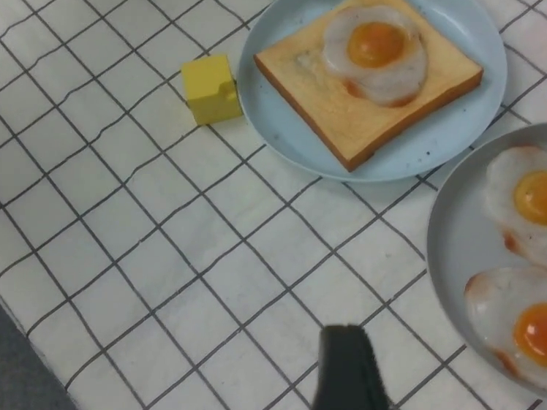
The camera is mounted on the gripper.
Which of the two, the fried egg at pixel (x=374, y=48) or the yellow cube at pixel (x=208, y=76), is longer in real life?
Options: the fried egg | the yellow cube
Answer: the fried egg
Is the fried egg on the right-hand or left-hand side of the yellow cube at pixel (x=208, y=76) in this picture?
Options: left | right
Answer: right
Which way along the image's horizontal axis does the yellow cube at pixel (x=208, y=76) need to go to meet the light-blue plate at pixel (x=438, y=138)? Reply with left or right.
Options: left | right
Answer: right
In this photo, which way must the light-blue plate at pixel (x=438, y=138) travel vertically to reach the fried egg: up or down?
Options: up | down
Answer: up
